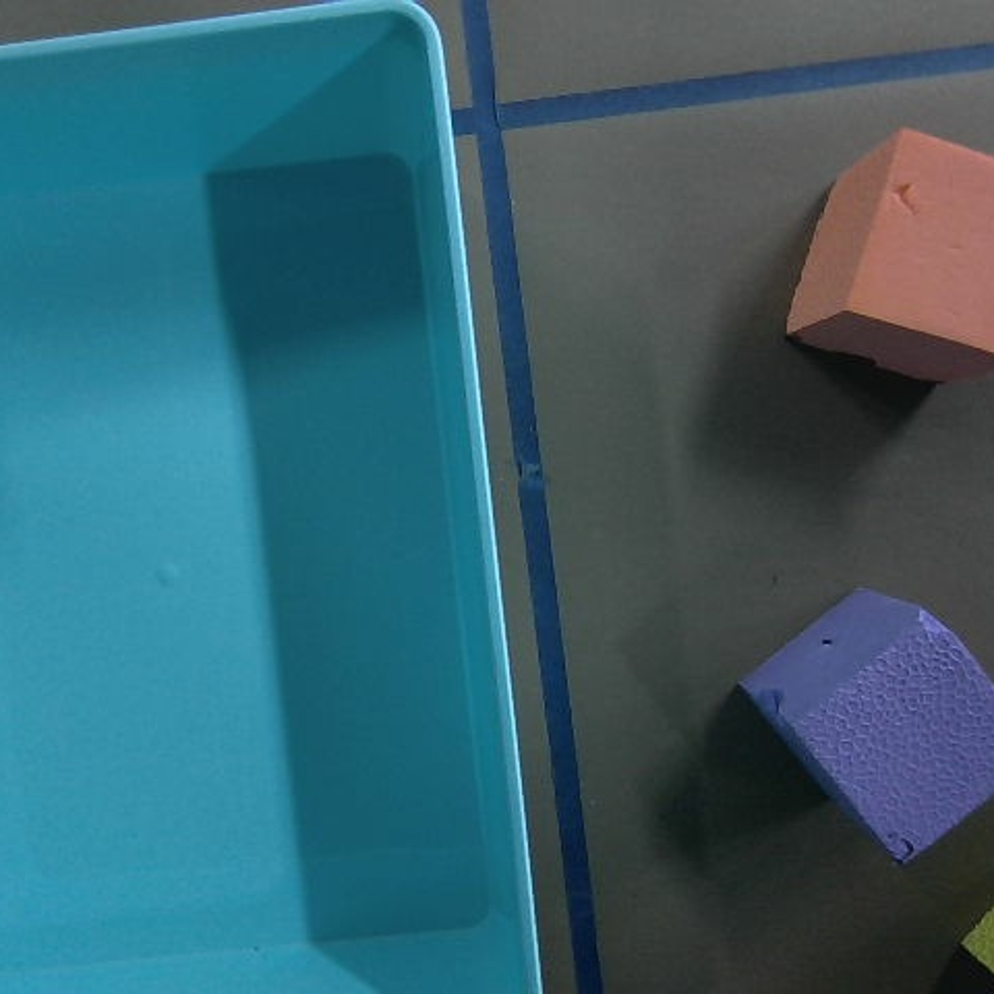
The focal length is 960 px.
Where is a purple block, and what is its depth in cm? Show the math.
Pixel: (885, 705)
Edges: (818, 778), (971, 654)
Span in the image = √((971 − 818)² + (778 − 654)²) = 197 px
Physical span ≈ 6.4 cm
Distance from the camera = focal length × physical span ÷ span in the image = 960 × 6.4 ÷ 197 = 31.2 cm
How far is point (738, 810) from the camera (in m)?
0.38
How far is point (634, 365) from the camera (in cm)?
36.7
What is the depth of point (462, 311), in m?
0.27
